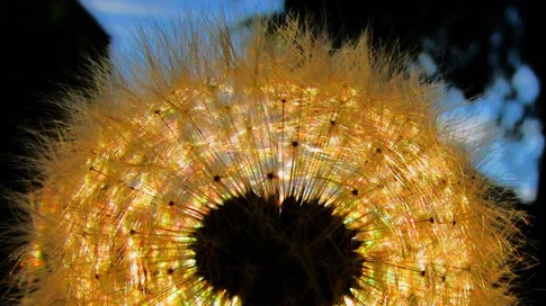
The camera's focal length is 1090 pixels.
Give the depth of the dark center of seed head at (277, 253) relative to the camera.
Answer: 0.095 m
